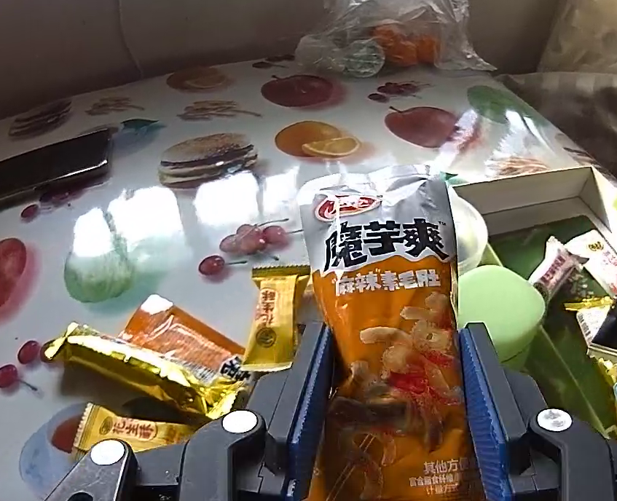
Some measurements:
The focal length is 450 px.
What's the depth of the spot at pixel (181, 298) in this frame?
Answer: 292 millimeters.
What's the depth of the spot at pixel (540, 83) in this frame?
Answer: 635 millimeters.
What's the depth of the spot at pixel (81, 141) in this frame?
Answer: 416 millimeters.
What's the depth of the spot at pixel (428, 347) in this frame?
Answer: 110 millimeters.
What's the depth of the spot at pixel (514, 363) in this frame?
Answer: 203 millimeters.
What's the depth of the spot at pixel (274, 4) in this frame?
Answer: 552 millimeters.
